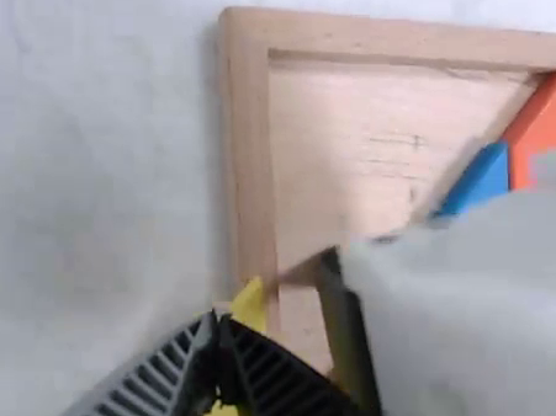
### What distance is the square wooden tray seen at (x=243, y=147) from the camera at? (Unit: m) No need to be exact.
Approximately 0.14 m.

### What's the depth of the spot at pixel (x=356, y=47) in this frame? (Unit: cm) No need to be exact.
Approximately 15 cm.

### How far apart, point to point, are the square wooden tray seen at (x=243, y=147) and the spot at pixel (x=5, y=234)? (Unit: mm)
Approximately 59 mm.

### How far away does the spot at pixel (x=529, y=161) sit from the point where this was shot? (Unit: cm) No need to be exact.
Approximately 17 cm.

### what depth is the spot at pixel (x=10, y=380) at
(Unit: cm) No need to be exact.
Approximately 12 cm.

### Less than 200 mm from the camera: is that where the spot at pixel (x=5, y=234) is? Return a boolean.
True

